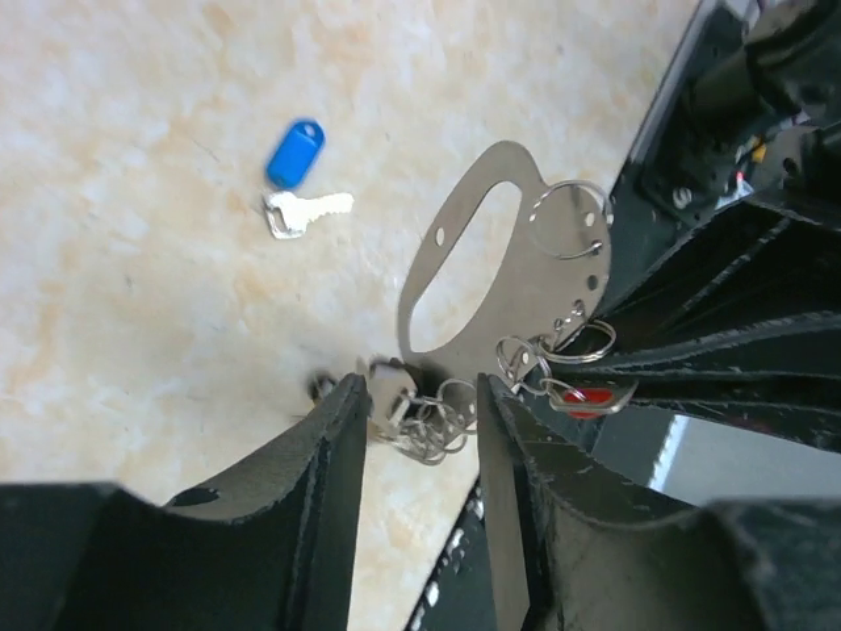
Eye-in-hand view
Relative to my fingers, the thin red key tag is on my right.
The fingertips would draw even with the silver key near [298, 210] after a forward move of eighteen centimetres.
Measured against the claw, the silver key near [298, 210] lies left.
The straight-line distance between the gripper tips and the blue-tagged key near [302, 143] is twenty-three centimetres.
